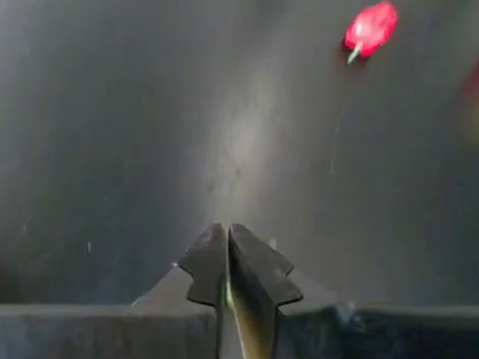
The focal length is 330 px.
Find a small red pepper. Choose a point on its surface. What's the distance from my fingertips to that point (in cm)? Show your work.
Where the fingertips would meet: pixel (229, 241), depth ≈ 11.0 cm
Small red pepper: pixel (370, 32), depth ≈ 23.6 cm
Ahead = object depth - fingertip depth = 23.6 - 11.0 = 12.6 cm
Right of the fingertips ≈ 11.3 cm
Down from the fingertips ≈ -12.8 cm
Distance = √(ahead² + right² + down²) = √(12.6² + 11.3² + (-12.8)²) = 21.2 cm
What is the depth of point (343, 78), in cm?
24.7
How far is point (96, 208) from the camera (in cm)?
22.0
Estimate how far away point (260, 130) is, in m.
0.236
